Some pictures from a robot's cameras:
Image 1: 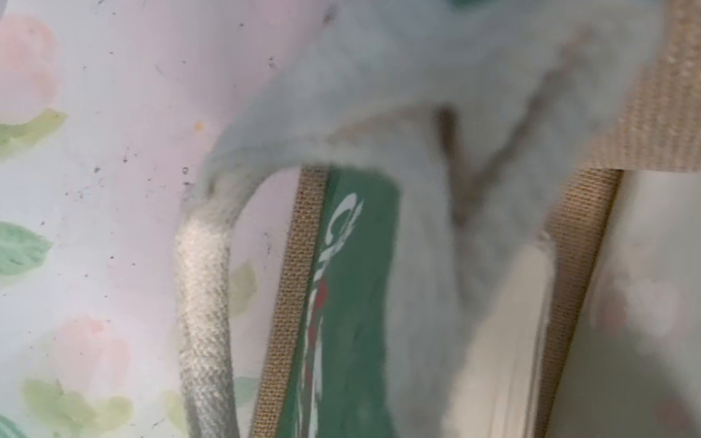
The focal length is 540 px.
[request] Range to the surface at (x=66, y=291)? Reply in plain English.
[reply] 268 mm.
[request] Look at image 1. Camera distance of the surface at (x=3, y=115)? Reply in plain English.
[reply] I'd estimate 255 mm.
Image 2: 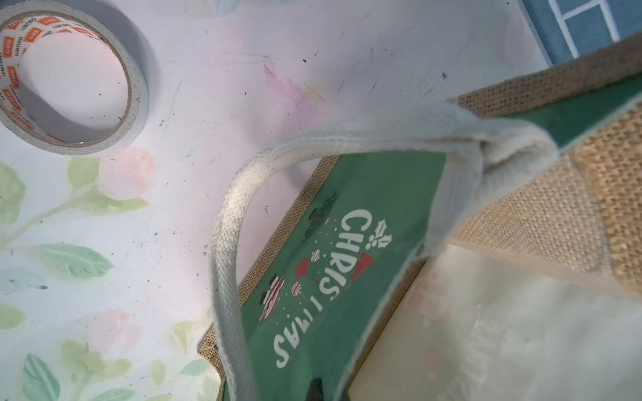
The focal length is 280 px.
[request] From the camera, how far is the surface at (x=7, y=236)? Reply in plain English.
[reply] Maybe 219 mm.
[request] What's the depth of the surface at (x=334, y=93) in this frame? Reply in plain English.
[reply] Close to 277 mm.
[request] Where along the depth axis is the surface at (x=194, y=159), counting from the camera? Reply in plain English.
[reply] 249 mm.
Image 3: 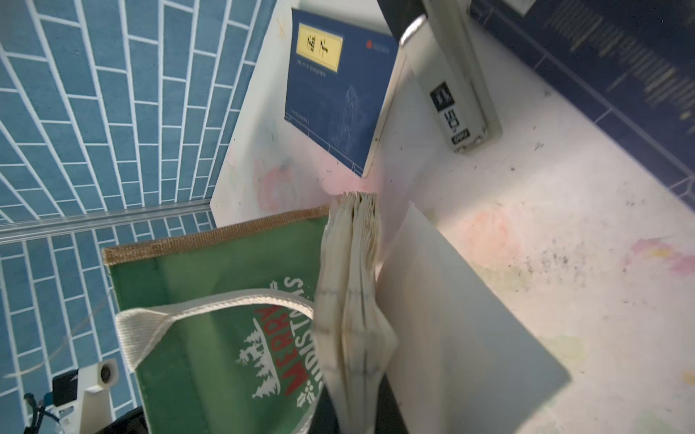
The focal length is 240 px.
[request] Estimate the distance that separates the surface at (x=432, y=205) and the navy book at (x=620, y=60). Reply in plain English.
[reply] The distance is about 142 mm.
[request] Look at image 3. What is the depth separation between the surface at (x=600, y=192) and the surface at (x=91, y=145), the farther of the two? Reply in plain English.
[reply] The surface at (x=91, y=145) is farther by 316 mm.
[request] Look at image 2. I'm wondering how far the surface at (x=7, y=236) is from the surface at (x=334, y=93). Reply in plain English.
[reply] ~284 mm
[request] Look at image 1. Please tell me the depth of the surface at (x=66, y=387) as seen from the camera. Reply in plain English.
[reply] The surface at (x=66, y=387) sits about 274 mm away.
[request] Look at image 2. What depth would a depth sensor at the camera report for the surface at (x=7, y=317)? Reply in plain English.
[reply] 224 mm.
